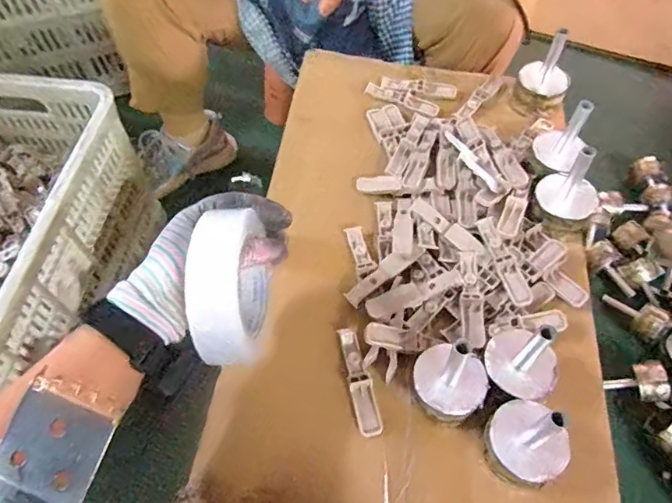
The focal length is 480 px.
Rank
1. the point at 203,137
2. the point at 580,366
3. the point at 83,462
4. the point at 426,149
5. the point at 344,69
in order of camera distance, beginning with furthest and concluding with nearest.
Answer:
the point at 203,137
the point at 344,69
the point at 426,149
the point at 580,366
the point at 83,462

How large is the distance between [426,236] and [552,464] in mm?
243

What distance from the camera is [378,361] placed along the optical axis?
45.4 cm

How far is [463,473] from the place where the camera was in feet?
1.341

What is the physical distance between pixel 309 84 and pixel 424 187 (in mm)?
213

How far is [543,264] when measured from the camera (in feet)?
1.626

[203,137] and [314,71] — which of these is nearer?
[314,71]

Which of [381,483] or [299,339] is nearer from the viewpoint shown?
[381,483]

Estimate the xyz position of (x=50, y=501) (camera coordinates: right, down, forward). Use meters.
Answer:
(-0.117, 0.102, 0.197)

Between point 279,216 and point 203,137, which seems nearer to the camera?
point 279,216

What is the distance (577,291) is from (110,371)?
431 millimetres

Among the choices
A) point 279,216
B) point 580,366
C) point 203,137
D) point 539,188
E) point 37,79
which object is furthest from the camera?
point 203,137

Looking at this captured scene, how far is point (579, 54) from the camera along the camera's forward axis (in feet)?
4.130

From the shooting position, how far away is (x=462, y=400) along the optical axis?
403 mm

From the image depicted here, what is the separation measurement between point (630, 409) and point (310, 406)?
59.3 cm

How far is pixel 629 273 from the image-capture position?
2.851ft

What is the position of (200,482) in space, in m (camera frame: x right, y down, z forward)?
(-0.113, 0.192, 0.400)

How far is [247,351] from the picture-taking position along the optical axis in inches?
14.20

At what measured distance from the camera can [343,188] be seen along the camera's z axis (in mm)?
570

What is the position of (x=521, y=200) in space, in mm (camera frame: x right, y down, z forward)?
(203, -56, 524)

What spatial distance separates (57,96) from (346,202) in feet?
1.645

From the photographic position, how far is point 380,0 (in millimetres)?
727

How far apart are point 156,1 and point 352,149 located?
0.341m
